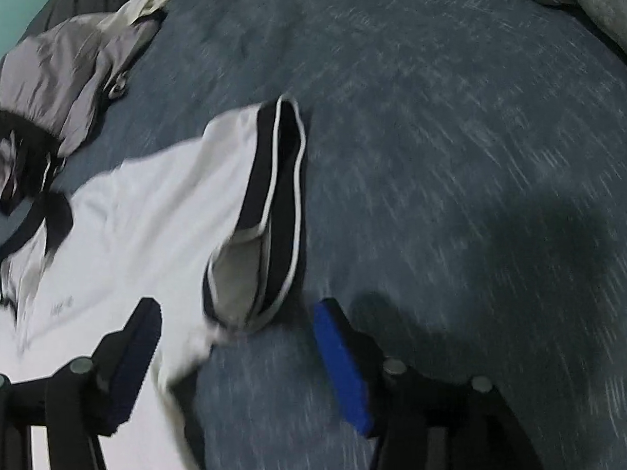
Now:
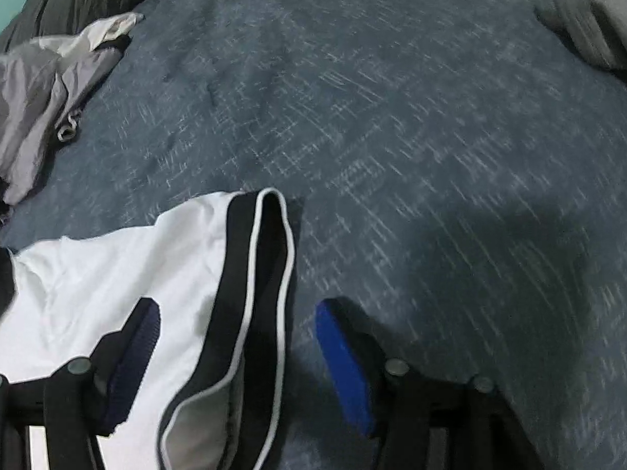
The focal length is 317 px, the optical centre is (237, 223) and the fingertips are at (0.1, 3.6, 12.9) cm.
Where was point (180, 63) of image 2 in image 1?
[214, 27]
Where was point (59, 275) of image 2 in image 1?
[118, 191]
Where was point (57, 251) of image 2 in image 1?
[115, 174]
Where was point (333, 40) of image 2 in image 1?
[336, 3]
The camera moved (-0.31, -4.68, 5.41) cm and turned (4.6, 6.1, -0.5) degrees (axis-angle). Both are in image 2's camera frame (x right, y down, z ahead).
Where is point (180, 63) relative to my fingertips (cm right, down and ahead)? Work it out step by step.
Match in image 1: (214, 27)
Lens distortion: too large to triangulate
Estimated depth ≈ 27.7 cm
Right of the camera ≈ -5.6 cm
Down from the camera ≈ -15.6 cm
Offset = (right, down, depth) - fingertips = (-5.6, -15.6, 27.7) - (0.1, 3.6, 12.9) = (-5.7, -19.2, 14.8) cm
Would closing now pinch that exact spot? no
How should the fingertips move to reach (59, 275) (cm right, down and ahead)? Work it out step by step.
Match in image 1: (118, 191)
Lens distortion: too large to triangulate
Estimated depth ≈ 20.5 cm
Right of the camera ≈ -13.2 cm
Down from the camera ≈ 3.8 cm
Offset = (right, down, depth) - fingertips = (-13.2, 3.8, 20.5) - (0.1, 3.6, 12.9) = (-13.3, 0.2, 7.6) cm
Would closing now pinch that exact spot? no
